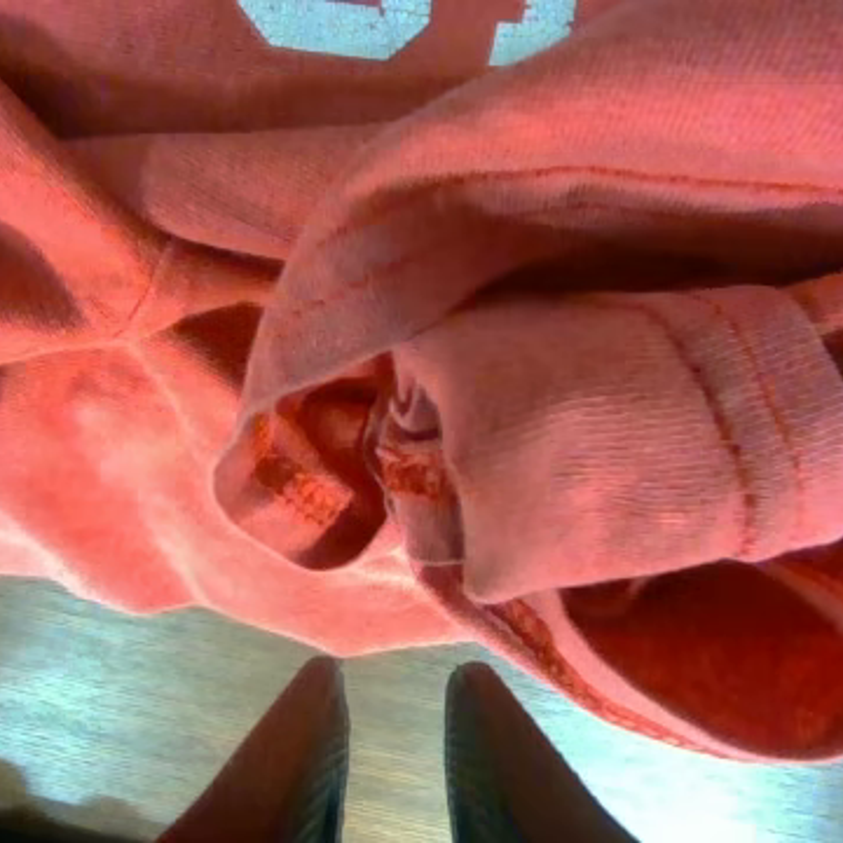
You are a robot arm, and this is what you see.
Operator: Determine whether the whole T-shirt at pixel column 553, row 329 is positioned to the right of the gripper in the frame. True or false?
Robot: true
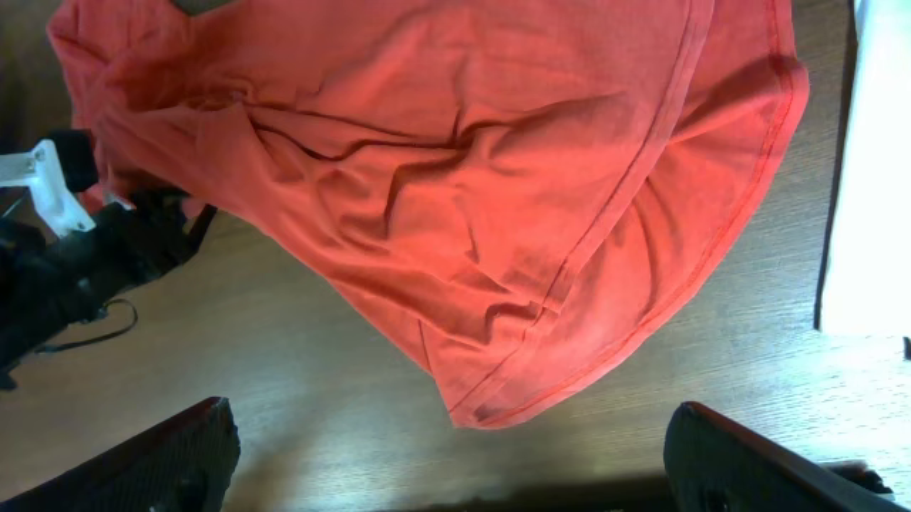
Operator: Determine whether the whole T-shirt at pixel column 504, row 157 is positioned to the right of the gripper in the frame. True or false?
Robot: true
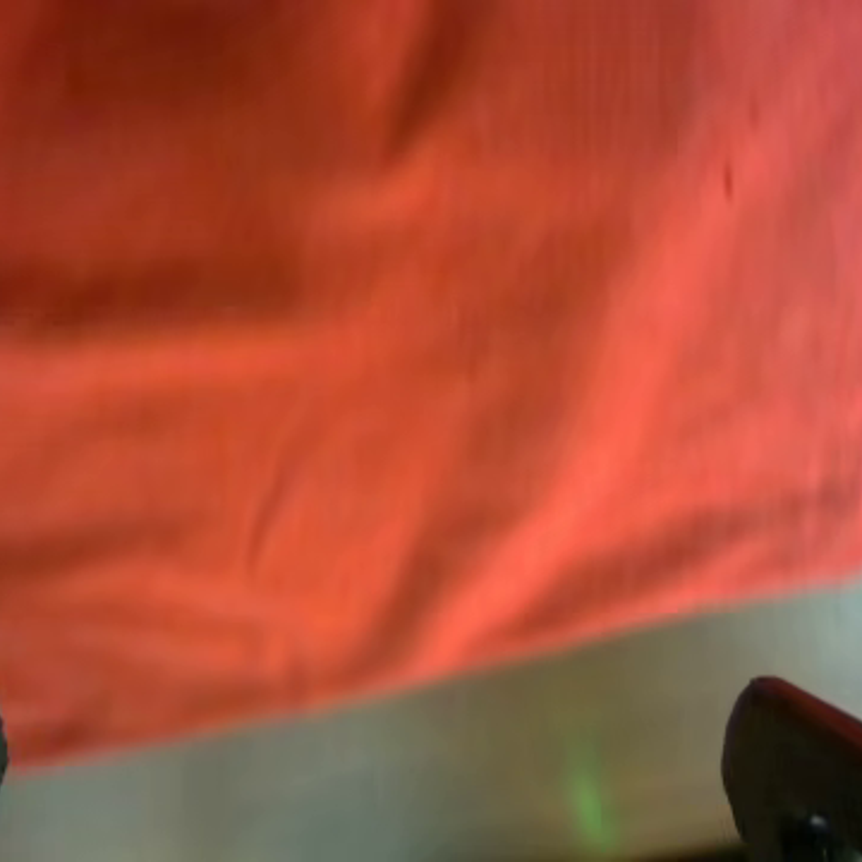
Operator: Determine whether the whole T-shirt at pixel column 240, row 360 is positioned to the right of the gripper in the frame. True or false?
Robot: false
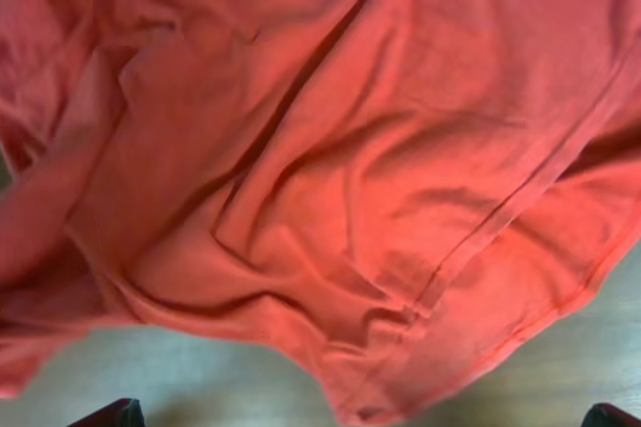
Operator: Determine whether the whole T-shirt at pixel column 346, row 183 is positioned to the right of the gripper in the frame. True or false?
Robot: false
